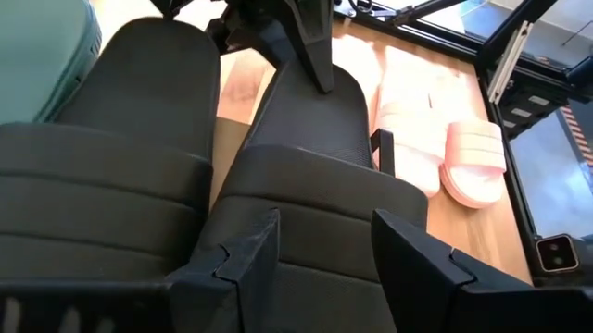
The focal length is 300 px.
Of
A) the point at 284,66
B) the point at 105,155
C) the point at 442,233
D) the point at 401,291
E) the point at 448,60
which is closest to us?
the point at 401,291

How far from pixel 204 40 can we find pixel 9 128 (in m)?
0.126

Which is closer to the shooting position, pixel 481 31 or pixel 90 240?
pixel 90 240

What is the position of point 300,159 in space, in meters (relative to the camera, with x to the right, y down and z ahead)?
(0.001, -0.004, 0.126)

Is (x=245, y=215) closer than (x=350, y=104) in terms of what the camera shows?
Yes

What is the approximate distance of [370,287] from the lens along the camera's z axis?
0.384ft

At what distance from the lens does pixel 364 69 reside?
50.0 cm

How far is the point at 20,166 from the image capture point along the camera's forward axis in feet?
0.310

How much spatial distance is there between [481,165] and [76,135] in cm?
45.2

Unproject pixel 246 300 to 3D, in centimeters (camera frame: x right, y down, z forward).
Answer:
(-1.1, 2.8, 6.3)

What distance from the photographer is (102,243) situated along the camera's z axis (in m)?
0.096

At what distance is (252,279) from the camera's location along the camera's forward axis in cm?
6.7

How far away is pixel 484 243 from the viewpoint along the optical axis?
0.395 m

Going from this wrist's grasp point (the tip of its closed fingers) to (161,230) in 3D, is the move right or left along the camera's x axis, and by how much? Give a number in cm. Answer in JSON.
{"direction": "left", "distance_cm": 5.9}

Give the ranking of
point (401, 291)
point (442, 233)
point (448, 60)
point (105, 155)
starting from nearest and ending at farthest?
1. point (401, 291)
2. point (105, 155)
3. point (442, 233)
4. point (448, 60)

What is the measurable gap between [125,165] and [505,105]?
2.327ft

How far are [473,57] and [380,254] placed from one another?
64.2cm

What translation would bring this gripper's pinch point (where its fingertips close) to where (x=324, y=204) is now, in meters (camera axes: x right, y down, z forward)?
(0.000, -0.005, 0.012)

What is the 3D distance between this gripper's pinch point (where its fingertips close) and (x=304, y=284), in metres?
0.024

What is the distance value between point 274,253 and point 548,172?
0.632m

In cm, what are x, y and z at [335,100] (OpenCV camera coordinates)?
(2.4, -4.6, 20.0)

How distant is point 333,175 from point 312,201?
0.015 metres

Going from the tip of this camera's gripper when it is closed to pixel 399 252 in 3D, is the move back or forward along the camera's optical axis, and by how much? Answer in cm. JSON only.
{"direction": "back", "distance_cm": 2.9}

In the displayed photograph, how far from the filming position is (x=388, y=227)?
88mm

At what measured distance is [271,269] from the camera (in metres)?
0.086

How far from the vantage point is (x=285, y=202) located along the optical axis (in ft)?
0.387

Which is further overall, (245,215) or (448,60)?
(448,60)
